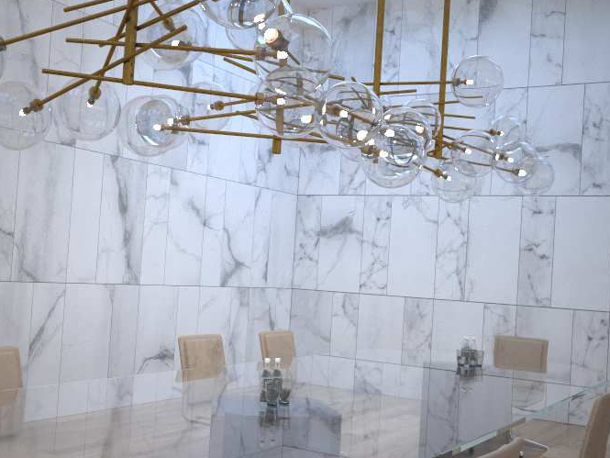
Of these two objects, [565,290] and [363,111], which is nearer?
[363,111]

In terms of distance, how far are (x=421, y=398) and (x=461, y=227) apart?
18.1ft

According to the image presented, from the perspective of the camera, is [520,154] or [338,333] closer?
[520,154]

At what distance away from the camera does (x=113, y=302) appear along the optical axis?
7928 millimetres

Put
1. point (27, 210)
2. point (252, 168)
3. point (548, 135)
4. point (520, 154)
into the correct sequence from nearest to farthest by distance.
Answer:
point (520, 154), point (27, 210), point (548, 135), point (252, 168)

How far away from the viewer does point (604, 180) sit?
352 inches

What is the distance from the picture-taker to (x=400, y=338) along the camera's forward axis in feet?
32.8

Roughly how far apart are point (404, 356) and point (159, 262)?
9.94 ft

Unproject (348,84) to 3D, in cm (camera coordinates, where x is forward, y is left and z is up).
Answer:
(335, -18, 59)

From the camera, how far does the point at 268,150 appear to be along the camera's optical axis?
1025 centimetres

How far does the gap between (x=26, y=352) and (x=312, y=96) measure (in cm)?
486

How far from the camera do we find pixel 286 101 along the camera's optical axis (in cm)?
311

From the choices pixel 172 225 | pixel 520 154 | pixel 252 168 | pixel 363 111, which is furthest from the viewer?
pixel 252 168

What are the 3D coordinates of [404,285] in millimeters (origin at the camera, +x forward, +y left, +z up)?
(10027, -1217, -700)

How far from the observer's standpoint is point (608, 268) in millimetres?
8851

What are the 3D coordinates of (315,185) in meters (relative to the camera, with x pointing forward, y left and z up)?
(10.77, -0.13, 0.57)

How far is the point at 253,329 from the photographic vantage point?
1007 centimetres

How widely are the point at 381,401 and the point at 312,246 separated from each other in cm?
653

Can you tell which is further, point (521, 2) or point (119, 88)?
point (521, 2)

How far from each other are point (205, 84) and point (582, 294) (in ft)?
19.8

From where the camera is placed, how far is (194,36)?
360 cm

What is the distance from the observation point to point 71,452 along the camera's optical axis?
270 cm

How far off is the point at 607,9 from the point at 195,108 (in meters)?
6.41
